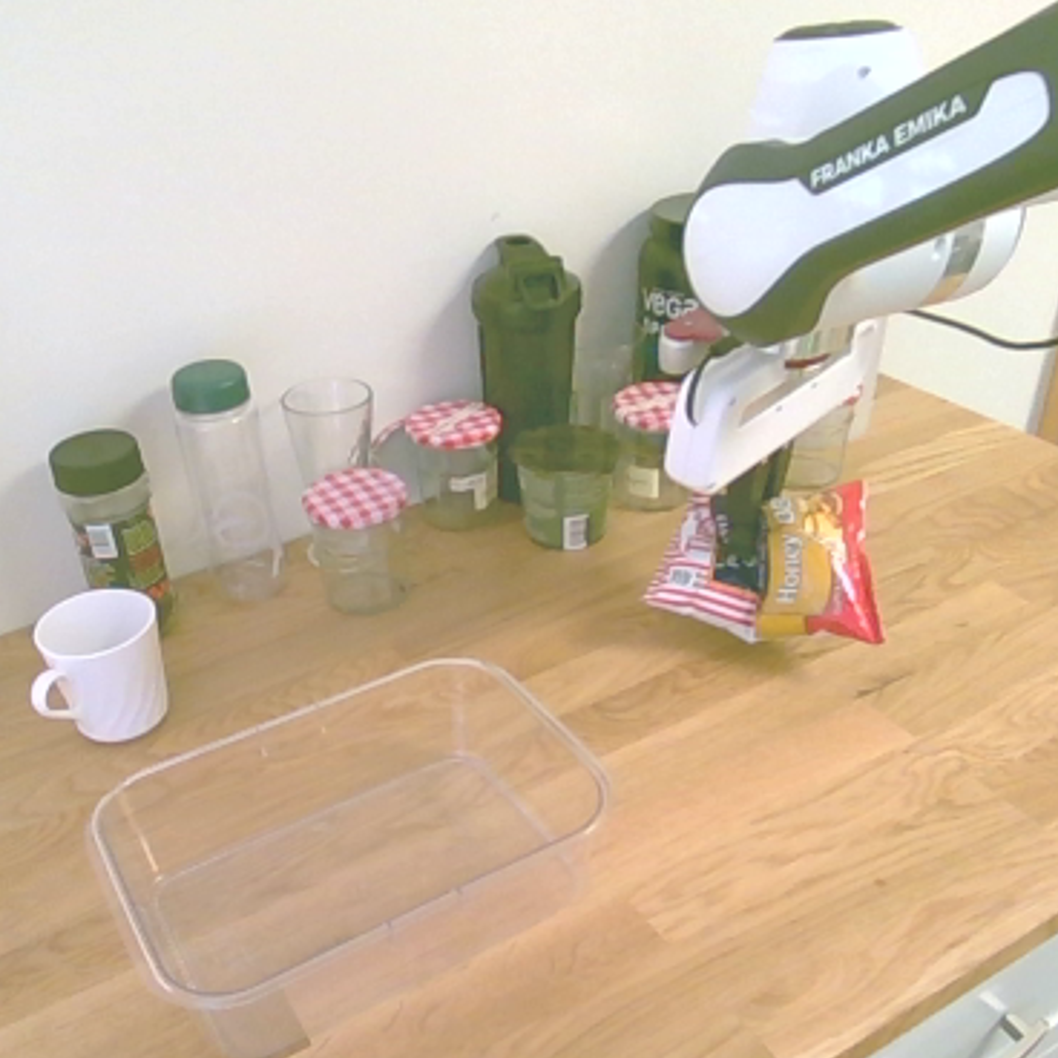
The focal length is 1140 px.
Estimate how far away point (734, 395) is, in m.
0.681
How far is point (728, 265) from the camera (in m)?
0.555
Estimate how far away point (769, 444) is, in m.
0.743
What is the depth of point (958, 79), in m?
0.438
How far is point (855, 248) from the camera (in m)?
0.500
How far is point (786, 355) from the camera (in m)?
0.693
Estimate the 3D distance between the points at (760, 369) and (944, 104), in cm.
25.2
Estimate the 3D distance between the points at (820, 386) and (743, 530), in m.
0.110
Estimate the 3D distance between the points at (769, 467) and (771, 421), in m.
0.051
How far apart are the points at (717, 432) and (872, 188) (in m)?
0.214
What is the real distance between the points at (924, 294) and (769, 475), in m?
0.213
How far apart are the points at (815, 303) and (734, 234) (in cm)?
5.1
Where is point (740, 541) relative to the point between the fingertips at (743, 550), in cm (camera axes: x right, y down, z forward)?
-0.7, -0.5, -1.7
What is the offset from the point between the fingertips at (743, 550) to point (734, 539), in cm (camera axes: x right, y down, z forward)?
-1.0, -0.7, -1.4
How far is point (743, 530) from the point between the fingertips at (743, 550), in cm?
3.0
